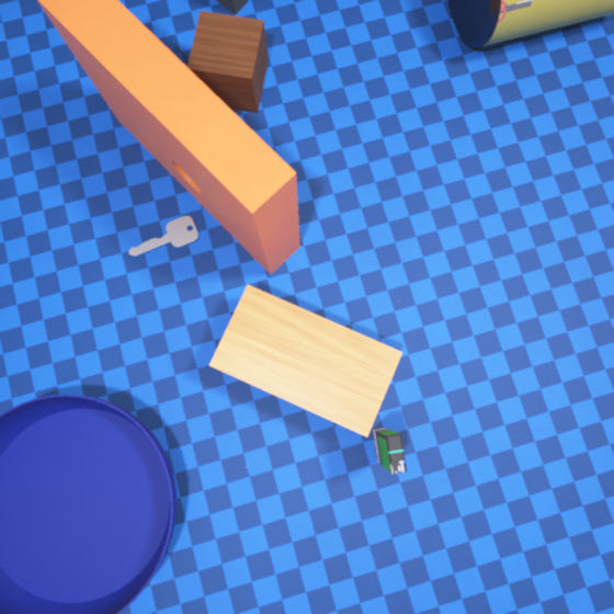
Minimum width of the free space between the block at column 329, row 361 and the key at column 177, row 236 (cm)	5 cm
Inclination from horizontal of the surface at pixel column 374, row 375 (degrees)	0 degrees
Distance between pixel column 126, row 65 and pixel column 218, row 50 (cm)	10 cm
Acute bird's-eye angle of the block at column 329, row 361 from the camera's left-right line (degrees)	24 degrees
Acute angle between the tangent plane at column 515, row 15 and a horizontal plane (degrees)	74 degrees
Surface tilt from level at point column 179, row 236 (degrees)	0 degrees
